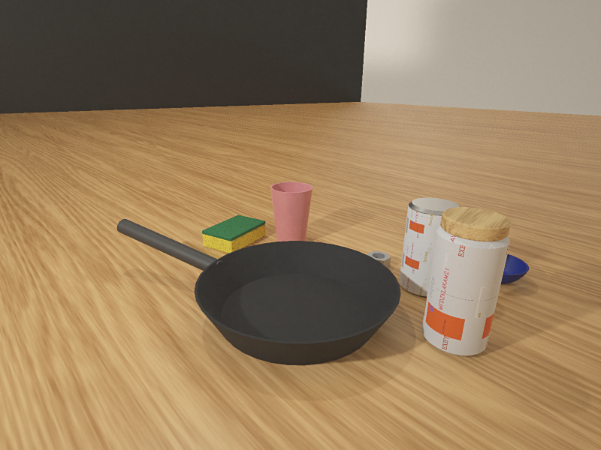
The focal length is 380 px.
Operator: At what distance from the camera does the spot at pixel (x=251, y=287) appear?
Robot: The spot at pixel (x=251, y=287) sits 52 centimetres from the camera.
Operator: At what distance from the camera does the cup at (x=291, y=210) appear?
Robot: The cup at (x=291, y=210) sits 63 centimetres from the camera.
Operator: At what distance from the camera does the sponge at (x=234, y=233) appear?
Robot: The sponge at (x=234, y=233) sits 63 centimetres from the camera.
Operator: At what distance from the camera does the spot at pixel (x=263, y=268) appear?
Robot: The spot at pixel (x=263, y=268) sits 55 centimetres from the camera.
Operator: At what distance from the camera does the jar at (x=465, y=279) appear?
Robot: The jar at (x=465, y=279) sits 37 centimetres from the camera.
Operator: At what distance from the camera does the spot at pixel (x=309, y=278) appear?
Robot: The spot at pixel (x=309, y=278) sits 55 centimetres from the camera.
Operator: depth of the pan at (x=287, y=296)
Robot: The pan at (x=287, y=296) is at a depth of 50 centimetres.
